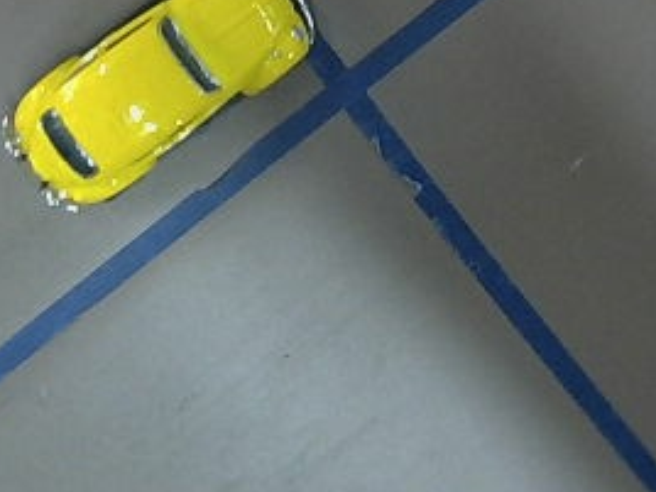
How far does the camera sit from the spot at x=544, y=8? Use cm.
35 cm.

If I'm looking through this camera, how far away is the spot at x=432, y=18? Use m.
0.35 m.

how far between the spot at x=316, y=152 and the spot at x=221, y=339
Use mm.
69 mm.

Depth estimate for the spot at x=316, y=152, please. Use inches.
14 in.

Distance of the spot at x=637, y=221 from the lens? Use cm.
37 cm.

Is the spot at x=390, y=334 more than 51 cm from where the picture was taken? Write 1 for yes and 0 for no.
0

